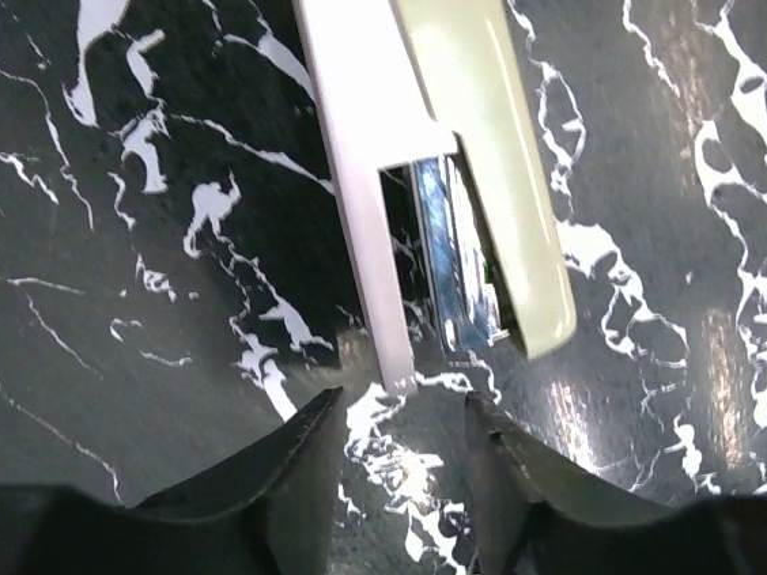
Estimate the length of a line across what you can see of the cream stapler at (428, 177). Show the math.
Actual span ≈ 4.5 cm
Endpoints: (337, 199), (537, 152)
Span in the image = √((537 - 337)² + (199 - 152)²) = 205 px
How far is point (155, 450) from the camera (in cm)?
16.5
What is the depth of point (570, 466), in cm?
9.1
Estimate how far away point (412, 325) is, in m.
0.16
